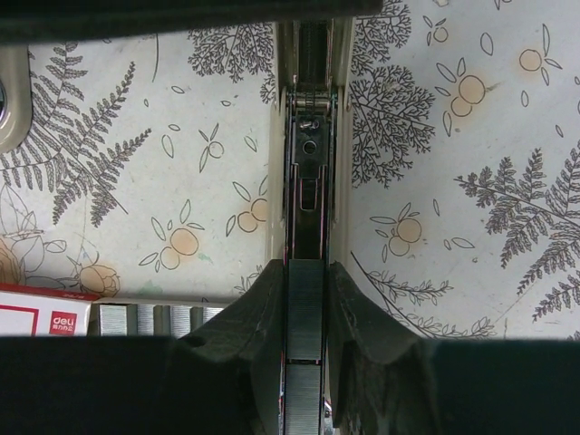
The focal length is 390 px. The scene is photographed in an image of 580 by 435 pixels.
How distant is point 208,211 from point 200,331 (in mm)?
90

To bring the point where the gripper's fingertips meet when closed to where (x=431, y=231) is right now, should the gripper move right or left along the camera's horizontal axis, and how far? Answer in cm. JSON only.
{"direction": "right", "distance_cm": 5.1}

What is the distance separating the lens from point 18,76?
0.171m

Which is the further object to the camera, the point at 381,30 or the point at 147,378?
the point at 381,30

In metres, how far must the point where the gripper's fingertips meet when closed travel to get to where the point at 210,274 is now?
0.045

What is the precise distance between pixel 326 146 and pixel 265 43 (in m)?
0.063

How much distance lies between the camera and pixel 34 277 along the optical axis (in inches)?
7.12

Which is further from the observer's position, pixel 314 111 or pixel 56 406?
pixel 314 111

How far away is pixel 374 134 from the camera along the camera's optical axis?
15.5 cm

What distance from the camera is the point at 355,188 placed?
0.158 m

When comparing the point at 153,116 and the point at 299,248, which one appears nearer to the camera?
the point at 299,248

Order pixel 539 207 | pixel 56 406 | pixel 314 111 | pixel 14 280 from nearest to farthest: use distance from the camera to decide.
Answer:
pixel 56 406 → pixel 314 111 → pixel 539 207 → pixel 14 280

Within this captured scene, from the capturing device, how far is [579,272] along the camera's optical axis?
0.149 metres

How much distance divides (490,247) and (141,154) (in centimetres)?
14.9

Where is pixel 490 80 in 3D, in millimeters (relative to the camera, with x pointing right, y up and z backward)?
(78, 53, -148)

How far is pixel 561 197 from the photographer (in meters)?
0.147

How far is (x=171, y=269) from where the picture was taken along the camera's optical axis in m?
0.172

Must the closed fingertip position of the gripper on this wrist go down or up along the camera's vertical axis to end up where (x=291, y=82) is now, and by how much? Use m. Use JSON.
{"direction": "up", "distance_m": 0.062}

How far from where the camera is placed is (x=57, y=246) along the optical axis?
0.178 meters

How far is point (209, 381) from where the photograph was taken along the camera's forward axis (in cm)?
4.3

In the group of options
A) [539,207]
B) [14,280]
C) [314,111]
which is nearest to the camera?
[314,111]

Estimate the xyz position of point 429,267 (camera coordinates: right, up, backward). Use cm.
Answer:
(5.7, -2.0, -15.7)

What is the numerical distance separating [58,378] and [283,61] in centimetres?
11.1

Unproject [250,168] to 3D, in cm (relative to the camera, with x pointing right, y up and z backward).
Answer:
(-1.6, 2.0, -16.3)

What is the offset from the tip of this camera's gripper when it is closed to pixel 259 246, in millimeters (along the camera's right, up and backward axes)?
(-19, 8, -17)

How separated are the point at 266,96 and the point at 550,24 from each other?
112 mm

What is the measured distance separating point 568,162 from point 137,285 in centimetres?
18.4
